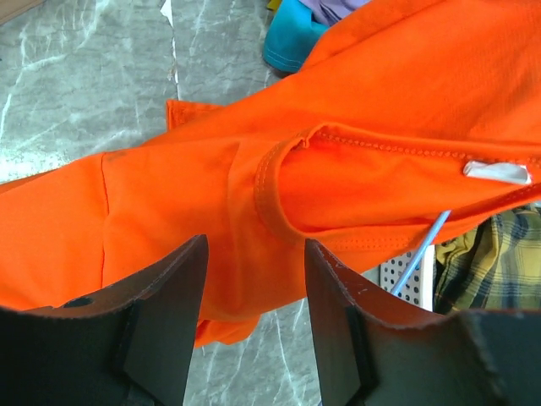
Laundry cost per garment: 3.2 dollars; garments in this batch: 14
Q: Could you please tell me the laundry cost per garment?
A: The laundry cost per garment is 3.2 dollars.
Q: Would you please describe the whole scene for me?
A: A bright orange garment is stretched across the view, with two dark gripper fingers in front of it at the bottom. Behind it are a grey surface with pale veins, teal and purple items at the top, and a plaid item beside a white object with holes on the right.
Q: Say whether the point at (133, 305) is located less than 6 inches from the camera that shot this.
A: Yes
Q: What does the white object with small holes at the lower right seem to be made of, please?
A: It seems to be made of plastic.
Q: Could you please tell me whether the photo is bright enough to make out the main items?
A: Yes, the lighting is bright enough to see the main items clearly.
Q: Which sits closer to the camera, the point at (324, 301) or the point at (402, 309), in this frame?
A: The point at (402, 309)
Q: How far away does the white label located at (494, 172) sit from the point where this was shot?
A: About 5.8 inches
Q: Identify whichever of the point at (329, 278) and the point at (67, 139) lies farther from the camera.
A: The point at (67, 139)
